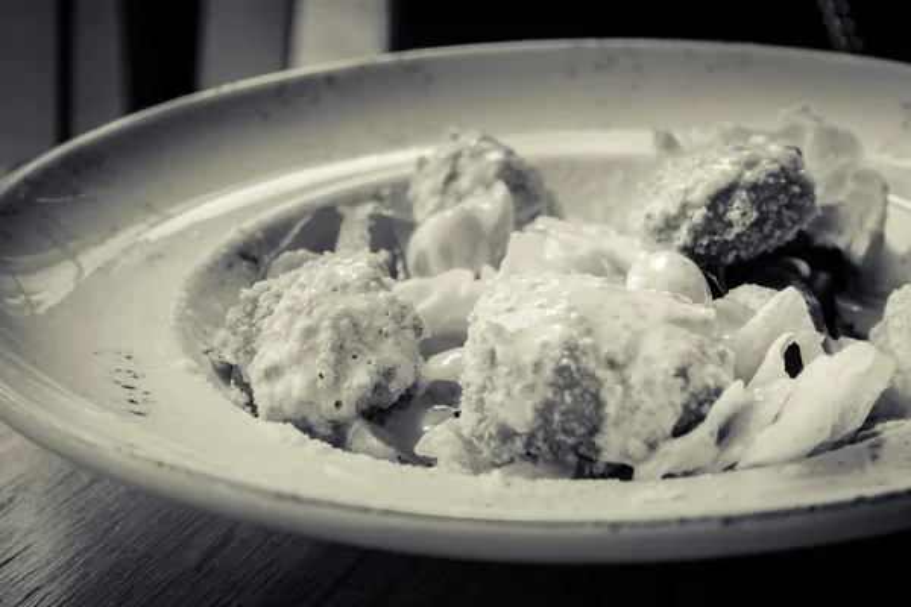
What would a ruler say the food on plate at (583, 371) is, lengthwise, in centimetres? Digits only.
6.0

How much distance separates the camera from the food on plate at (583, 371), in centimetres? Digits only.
37.4

